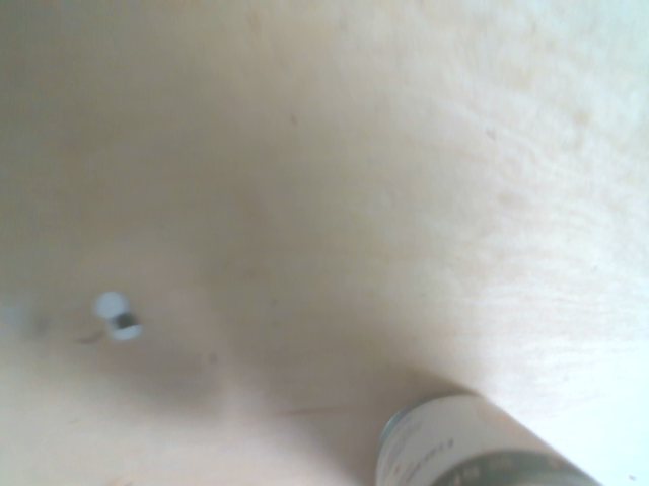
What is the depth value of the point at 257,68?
About 7.2 inches
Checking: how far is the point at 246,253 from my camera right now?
About 7.3 inches
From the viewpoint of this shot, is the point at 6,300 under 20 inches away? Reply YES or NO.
YES
